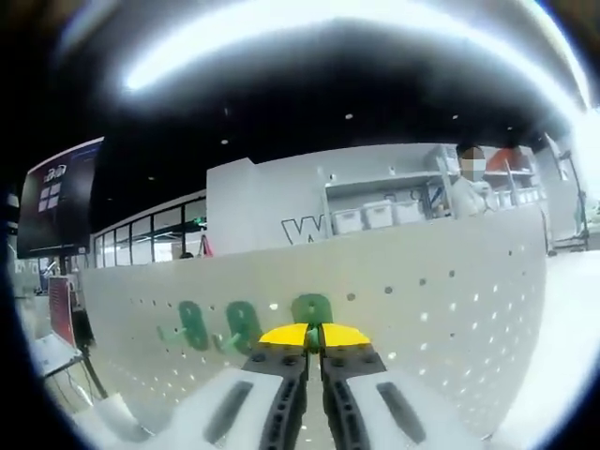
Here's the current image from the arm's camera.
Input: closer one? the spot at [264, 162] / the plate at [450, 309]
Options: the spot at [264, 162] | the plate at [450, 309]
Output: the plate at [450, 309]
Input: dist the plate at [450, 309] to the spot at [264, 162]?
Options: 2.3 feet | 4.8 feet | 1.1 feet | 10.0 feet
Output: 10.0 feet
Input: Quick one: depth of the spot at [185, 224]?
Options: 3.6 feet | 6.4 feet | 11.5 feet
Output: 11.5 feet
Input: What's the distance from my viewpoint to the spot at [290, 234]?
Options: 17.5 feet | 8.8 feet | 4.4 feet | 2.2 feet
Output: 8.8 feet
Input: If I'm looking through this camera, how far away is the spot at [294, 172]?
Options: 3.2 feet | 4.6 feet | 6.5 feet | 9.1 feet
Output: 9.1 feet
Input: Say the depth of the spot at [203, 238].
Options: 29.2 feet | 7.9 feet | 4.1 feet | 15.2 feet
Output: 7.9 feet
Input: Give an estimate of the distance between the spot at [290, 234] and the spot at [189, 265].
Options: 8.4 feet | 34.6 feet | 70.5 feet | 17.0 feet
Output: 8.4 feet
Input: How far off is the spot at [166, 283] from whoever took this picture?
Options: 0.8 feet | 0.4 feet
Output: 0.4 feet
